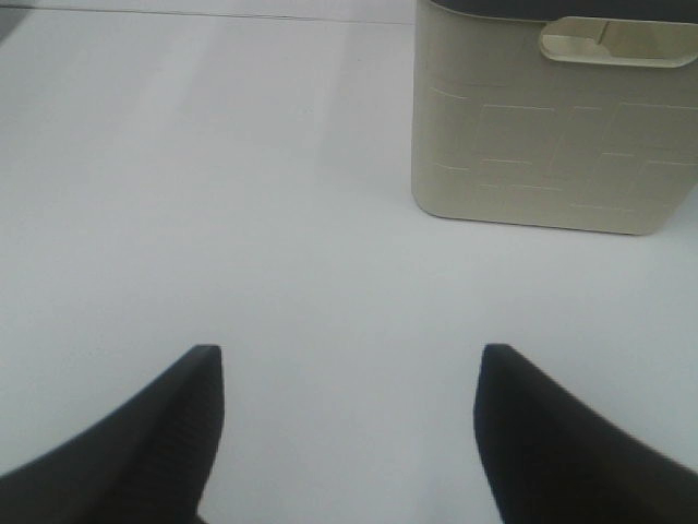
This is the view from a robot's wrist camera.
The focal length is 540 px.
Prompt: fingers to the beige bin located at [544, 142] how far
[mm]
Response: 323 millimetres

